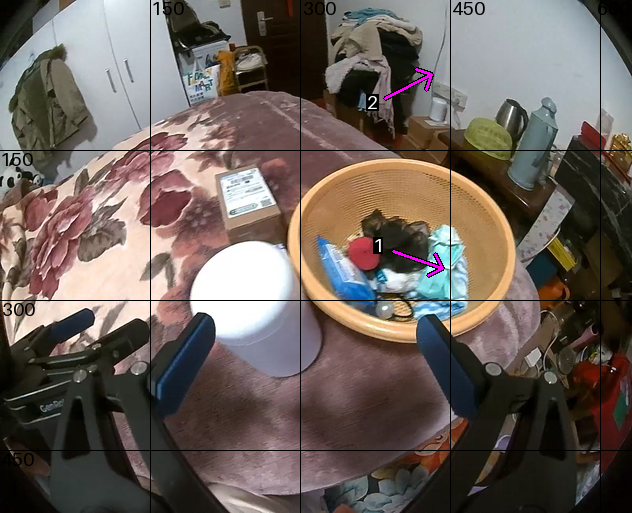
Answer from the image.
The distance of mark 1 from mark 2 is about 160.3cm.
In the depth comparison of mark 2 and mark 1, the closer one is mark 1.
